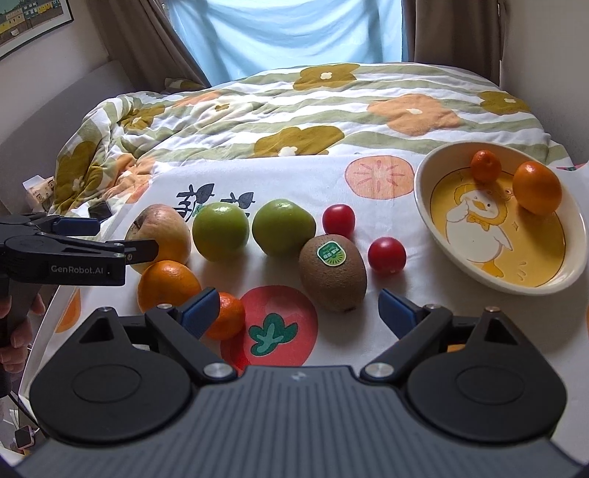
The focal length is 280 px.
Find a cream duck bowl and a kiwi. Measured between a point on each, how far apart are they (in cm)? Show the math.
Cream duck bowl: pixel (516, 251), depth ≈ 19.5 cm
Kiwi: pixel (334, 278), depth ≈ 19.2 cm
Offset across the image ≈ 17.9 cm
Depth offset = 19.5 - 19.2 = 0.3 cm
Distance = √(offset across the image² + depth offset²) = √(17.9² + 0.3²) = 17.9 cm
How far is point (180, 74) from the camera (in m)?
1.449
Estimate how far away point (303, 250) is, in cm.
21.6
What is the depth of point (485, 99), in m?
0.752
